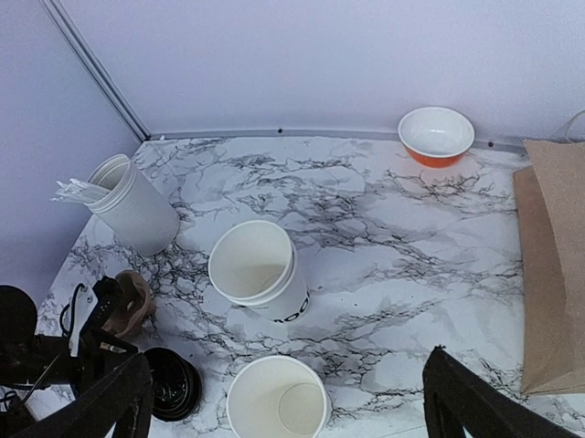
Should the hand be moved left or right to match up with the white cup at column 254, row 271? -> left
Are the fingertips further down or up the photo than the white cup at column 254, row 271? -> down
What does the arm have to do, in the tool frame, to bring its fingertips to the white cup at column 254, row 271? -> left by 3.5 cm, down by 12.7 cm, forward by 23.5 cm
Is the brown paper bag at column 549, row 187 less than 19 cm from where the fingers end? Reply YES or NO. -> NO
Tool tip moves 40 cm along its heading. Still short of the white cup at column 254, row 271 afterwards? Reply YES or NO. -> NO
